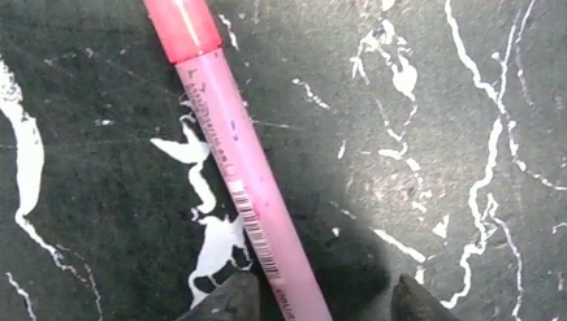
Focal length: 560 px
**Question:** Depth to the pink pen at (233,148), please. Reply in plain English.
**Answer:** Relative to the camera, the pink pen at (233,148) sits at a depth of 0.132 m.

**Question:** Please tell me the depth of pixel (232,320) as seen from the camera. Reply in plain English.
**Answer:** The distance between the lens and pixel (232,320) is 0.106 m.

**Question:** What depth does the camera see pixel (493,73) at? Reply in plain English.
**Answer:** The distance from the camera to pixel (493,73) is 0.144 m.

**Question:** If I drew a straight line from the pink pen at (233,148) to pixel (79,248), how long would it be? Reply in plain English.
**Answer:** distance from the pink pen at (233,148) to pixel (79,248) is roughly 0.048 m

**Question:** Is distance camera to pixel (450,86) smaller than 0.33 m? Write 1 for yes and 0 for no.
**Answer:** 1

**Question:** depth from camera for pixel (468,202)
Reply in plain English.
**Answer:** Pixel (468,202) appears at a camera distance of 0.150 m.

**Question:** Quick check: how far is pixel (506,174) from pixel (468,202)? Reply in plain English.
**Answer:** The distance from pixel (506,174) to pixel (468,202) is 0.013 m.

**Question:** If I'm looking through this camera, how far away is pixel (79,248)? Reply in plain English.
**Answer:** The z-distance from the camera to pixel (79,248) is 0.143 m.

